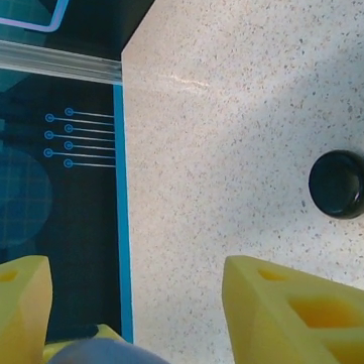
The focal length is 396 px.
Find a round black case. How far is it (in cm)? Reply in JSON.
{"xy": [343, 184], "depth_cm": 27.1}
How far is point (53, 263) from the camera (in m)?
0.690
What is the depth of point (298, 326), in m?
0.060
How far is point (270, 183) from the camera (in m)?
0.364
